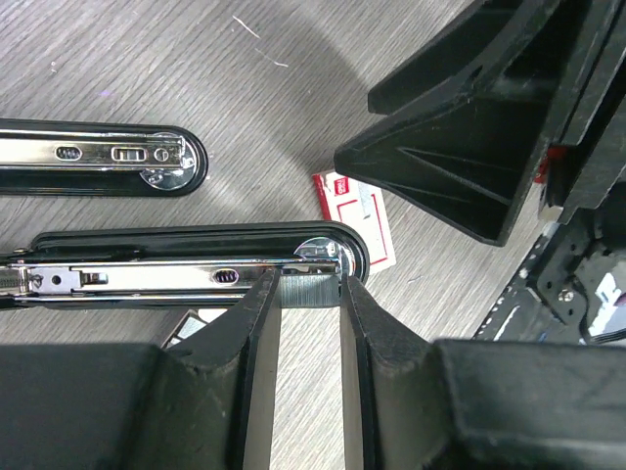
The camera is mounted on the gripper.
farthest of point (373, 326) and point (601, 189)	Point (601, 189).
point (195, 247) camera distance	6.9in.
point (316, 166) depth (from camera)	9.2in.
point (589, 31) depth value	3.3in.
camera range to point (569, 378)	1.3in.
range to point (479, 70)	4.4in.
